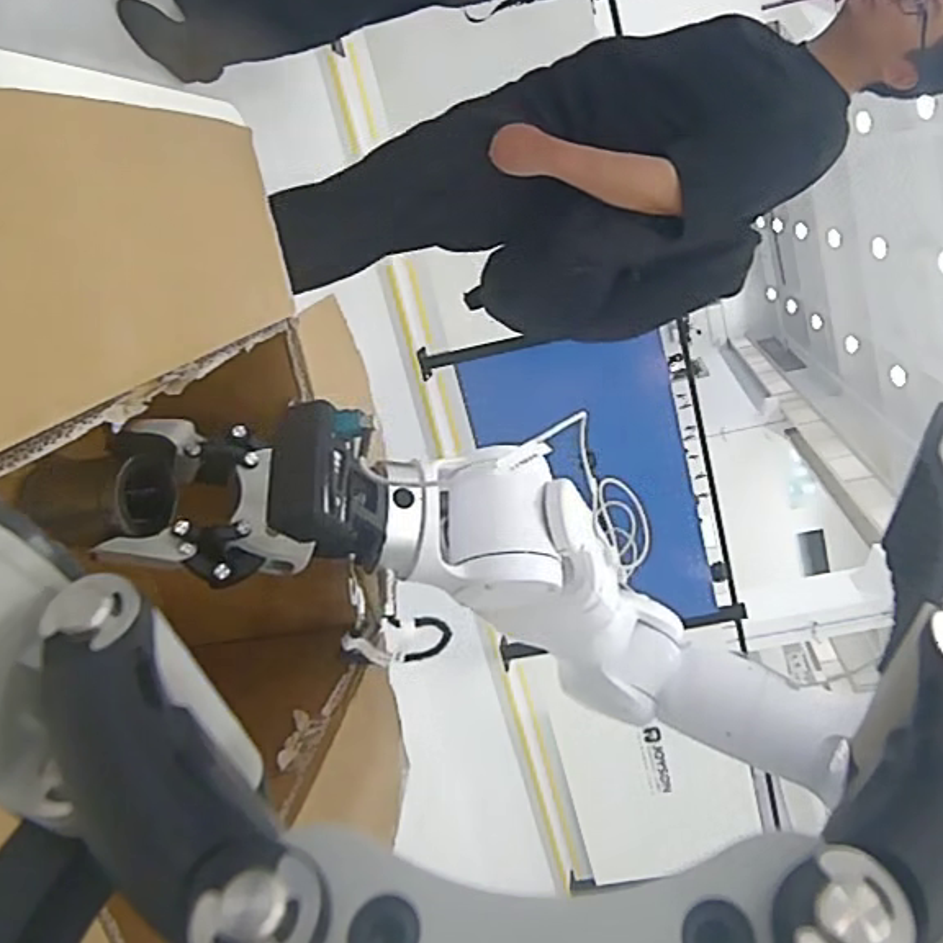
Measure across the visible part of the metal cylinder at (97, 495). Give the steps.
Physical size ~ 4.7 cm
Opposite edges: (95, 459), (101, 544)
Size in the image = sqrt((101 - 95)**2 + (544 - 459)**2) = 85 px
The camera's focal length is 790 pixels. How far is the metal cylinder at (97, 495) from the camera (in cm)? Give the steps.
Depth = focal length * physical size / size in the image = 790 * 4.7 / 85 = 43.7 cm
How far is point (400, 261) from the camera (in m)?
3.26
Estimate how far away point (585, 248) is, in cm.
132.4
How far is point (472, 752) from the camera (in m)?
3.01
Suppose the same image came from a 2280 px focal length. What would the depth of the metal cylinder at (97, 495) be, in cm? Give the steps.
Depth = focal length * physical size / size in the image = 2280 * 4.7 / 85 = 126.1 cm
